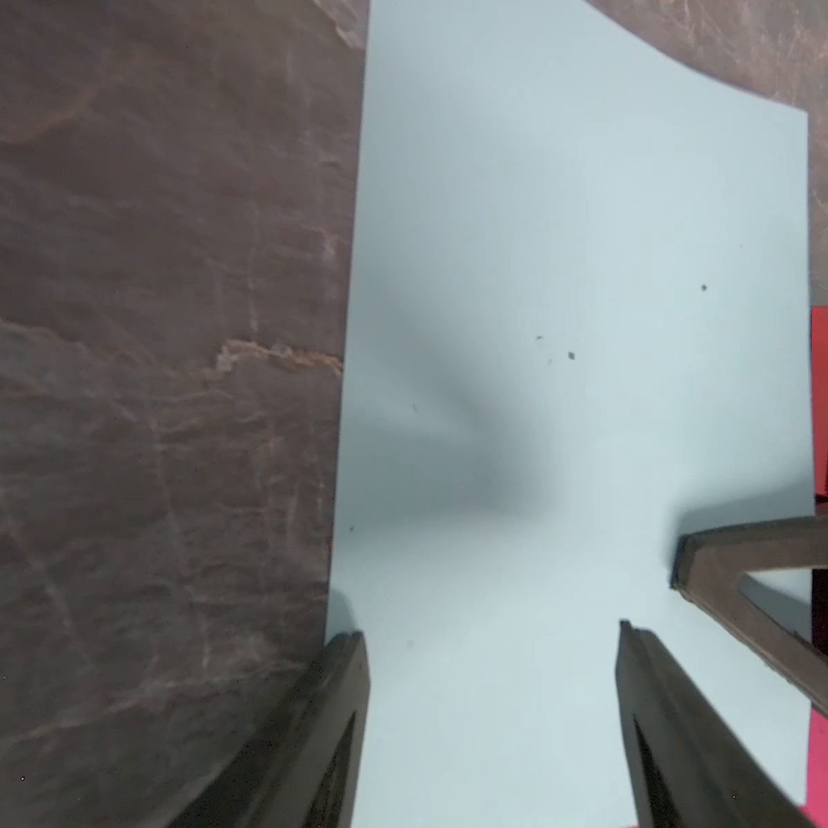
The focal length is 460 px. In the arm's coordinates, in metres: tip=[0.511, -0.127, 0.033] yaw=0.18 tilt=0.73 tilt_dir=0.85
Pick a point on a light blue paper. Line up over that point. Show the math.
Light blue paper: at (579, 412)
Going straight down, the gripper lands at: (443, 630)
Offset right in the image: about 0.040 m
Offset up in the image: about 0.048 m
Image right, in the arm's axes = (cos(yaw), sin(yaw)) = (cos(0.18), sin(0.18)) = (0.984, 0.179)
Image up, in the arm's axes = (-sin(yaw), cos(yaw)) = (-0.179, 0.984)
Move = offset right * image right + offset up * image up = 0.040 * (0.984, 0.179) + 0.048 * (-0.179, 0.984) = (0.031, 0.054) m
Target = tip + move = (0.511, -0.127) + (0.031, 0.054) = (0.542, -0.073) m
Length of the move = sqrt(0.031^2 + 0.054^2) = 0.062 m
Lined up before moving (within 0.02 m)? 0.062 >= 0.02, so no
